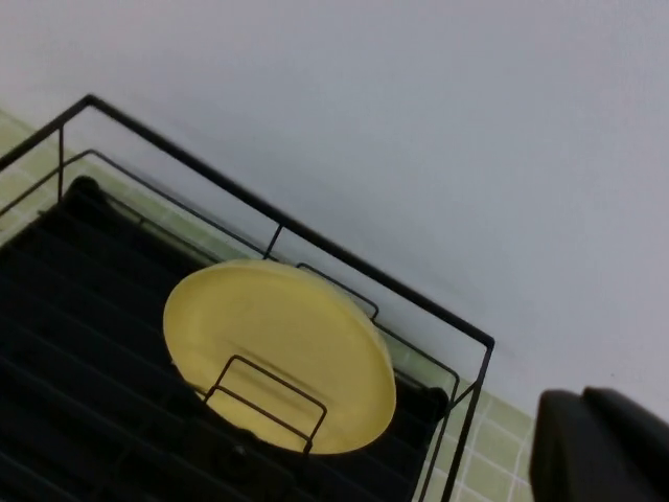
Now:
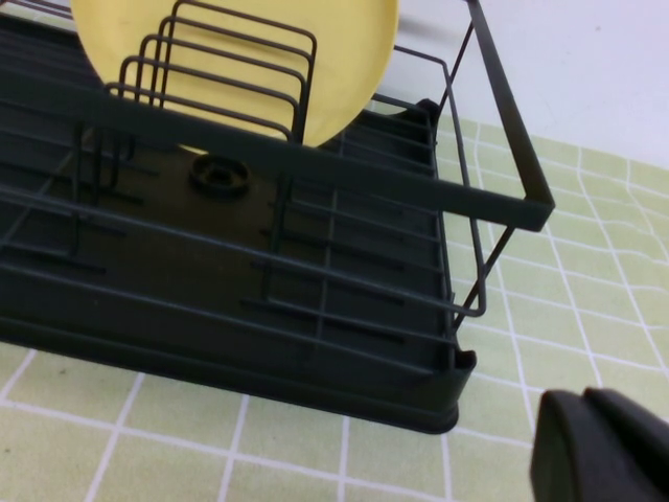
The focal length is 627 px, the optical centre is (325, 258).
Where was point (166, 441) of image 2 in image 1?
out of view
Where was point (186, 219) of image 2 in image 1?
out of view
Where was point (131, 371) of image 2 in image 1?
out of view
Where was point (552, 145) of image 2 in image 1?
hidden
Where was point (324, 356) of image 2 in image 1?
out of view
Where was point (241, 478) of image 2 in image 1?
out of view
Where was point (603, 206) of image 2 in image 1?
out of view
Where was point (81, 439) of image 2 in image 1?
out of view
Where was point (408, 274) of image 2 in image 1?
out of view
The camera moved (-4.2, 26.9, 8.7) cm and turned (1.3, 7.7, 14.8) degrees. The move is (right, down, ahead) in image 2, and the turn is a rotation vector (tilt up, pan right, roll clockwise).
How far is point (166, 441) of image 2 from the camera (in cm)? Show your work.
In image 1: out of view, so can't triangulate
Depth ≈ 29.5 cm
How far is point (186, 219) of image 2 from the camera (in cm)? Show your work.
In image 1: out of view, so can't triangulate
Depth ≈ 39.7 cm
